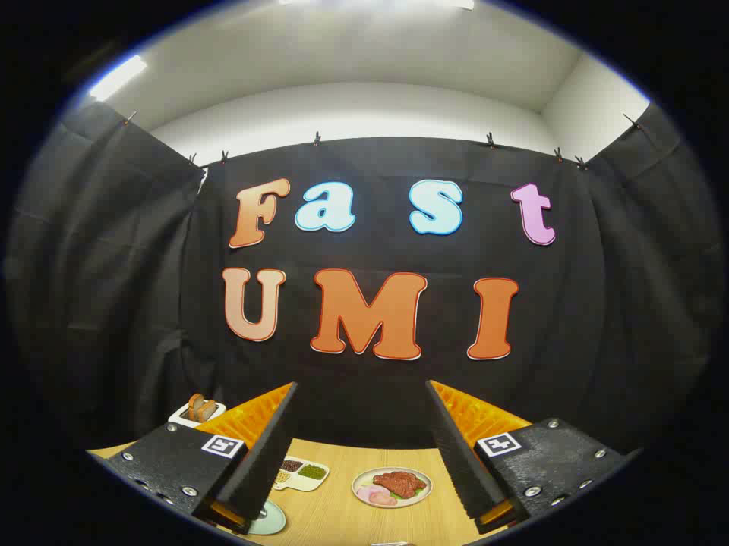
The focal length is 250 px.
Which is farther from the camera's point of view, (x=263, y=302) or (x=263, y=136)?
(x=263, y=136)

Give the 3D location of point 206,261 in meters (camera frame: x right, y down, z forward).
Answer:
(-0.713, -0.068, 0.961)

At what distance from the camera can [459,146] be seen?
2.823ft

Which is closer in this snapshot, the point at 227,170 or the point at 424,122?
the point at 424,122

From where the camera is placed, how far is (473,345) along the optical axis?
2.345 ft

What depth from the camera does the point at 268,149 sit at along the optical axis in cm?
105.7

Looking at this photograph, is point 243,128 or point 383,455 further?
point 243,128

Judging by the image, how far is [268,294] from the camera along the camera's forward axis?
867mm

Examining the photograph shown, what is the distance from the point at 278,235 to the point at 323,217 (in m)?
0.195

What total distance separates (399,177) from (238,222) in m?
0.698

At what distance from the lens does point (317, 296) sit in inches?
32.76

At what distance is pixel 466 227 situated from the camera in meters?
0.790

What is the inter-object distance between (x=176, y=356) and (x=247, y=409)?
1.146 meters

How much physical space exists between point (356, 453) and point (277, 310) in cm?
63.3

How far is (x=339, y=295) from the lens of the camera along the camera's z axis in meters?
0.813

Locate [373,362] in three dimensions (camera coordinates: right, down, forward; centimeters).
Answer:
(2.8, 33.3, 75.6)

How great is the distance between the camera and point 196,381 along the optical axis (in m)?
0.858

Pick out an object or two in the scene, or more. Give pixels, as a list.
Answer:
- wooden table (336, 523)
- pale green plate (270, 520)
